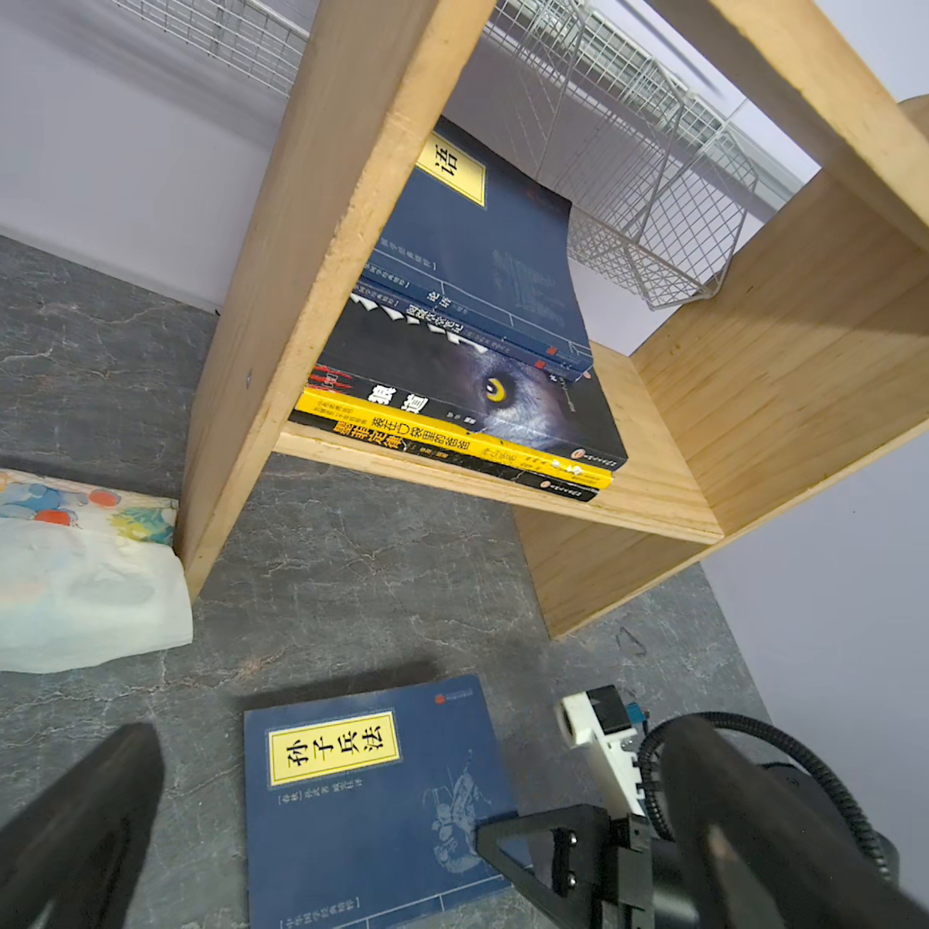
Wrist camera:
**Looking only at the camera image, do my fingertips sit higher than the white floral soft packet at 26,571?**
no

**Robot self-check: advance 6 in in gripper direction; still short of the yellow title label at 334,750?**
yes

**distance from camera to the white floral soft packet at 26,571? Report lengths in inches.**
11.8 in

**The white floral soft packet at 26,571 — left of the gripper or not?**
yes

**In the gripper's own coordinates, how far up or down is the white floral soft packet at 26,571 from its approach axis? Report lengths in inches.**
4.0 in down

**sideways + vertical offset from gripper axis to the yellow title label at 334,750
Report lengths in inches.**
1.7 in left, then 9.9 in down

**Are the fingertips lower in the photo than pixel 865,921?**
no

